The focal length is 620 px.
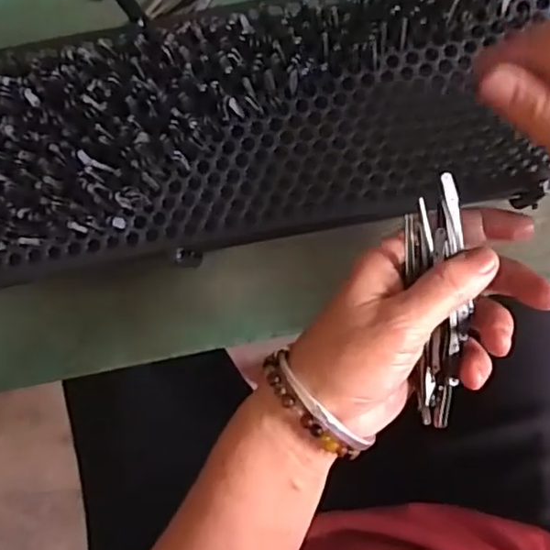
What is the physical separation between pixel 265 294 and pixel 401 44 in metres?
0.190

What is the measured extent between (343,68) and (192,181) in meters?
0.112

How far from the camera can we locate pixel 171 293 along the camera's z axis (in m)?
0.422

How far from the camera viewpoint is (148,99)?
353 mm

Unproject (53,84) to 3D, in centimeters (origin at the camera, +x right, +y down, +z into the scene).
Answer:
(-12.7, -11.3, 36.1)

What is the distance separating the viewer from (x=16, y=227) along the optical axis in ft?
1.192

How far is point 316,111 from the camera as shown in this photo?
360mm

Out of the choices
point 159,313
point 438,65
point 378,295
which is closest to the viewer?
point 378,295

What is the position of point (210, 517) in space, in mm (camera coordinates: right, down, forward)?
(-27, 106, 292)

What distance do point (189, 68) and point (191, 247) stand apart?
103 millimetres

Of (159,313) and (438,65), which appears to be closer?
(438,65)

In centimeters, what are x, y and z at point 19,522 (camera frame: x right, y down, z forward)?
(-43.1, 41.3, 114.0)

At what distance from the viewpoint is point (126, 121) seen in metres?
0.354

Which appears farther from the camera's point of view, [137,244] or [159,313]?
[159,313]

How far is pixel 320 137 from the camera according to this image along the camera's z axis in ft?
1.176

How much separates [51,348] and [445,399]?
27.7 cm

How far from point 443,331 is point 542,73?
0.125m

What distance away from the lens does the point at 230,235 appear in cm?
36.5

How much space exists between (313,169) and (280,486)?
0.558ft

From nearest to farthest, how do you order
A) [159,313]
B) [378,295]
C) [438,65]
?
[378,295] < [438,65] < [159,313]

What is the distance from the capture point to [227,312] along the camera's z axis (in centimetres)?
43.3

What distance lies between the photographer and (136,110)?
35.4cm
